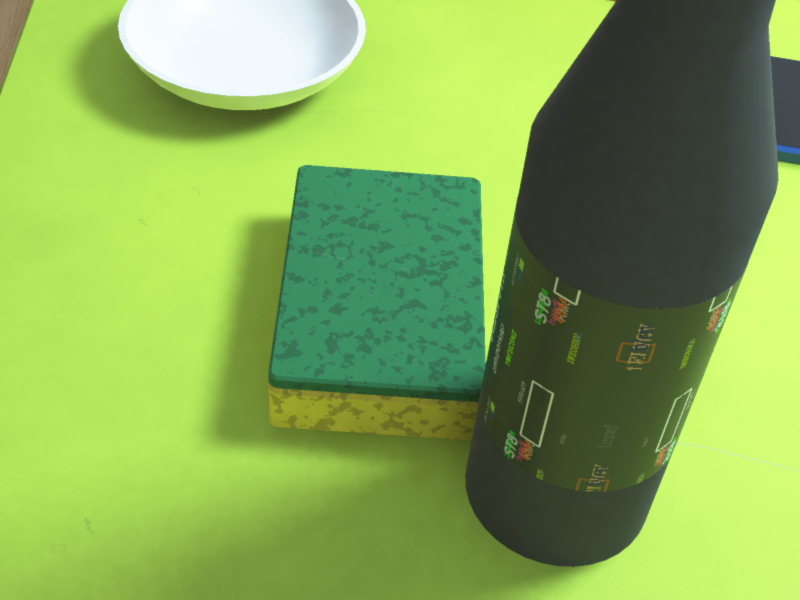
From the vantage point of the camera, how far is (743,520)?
14.73 inches

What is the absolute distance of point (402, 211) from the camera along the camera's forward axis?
1.398 feet

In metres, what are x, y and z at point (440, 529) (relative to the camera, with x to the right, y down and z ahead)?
(0.013, 0.072, 0.364)

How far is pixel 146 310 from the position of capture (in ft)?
1.38

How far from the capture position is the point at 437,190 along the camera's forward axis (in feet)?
1.43

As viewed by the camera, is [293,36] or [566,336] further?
[293,36]

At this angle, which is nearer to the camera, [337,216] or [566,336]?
[566,336]

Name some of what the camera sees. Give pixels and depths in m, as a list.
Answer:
- sponge (380, 305): 0.392 m

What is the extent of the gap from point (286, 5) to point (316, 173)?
142mm

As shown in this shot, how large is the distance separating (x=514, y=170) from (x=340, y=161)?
0.07m

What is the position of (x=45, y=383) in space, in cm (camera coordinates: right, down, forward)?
(-12.0, 2.8, 39.3)

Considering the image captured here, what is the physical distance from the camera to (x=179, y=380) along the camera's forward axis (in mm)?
398

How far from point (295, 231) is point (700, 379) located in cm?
16.2

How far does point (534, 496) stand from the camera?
1.106 ft

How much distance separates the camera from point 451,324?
1.273ft

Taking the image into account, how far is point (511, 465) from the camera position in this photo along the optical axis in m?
0.34

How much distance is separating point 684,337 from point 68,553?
19.2 centimetres

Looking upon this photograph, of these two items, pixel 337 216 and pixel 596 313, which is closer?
pixel 596 313
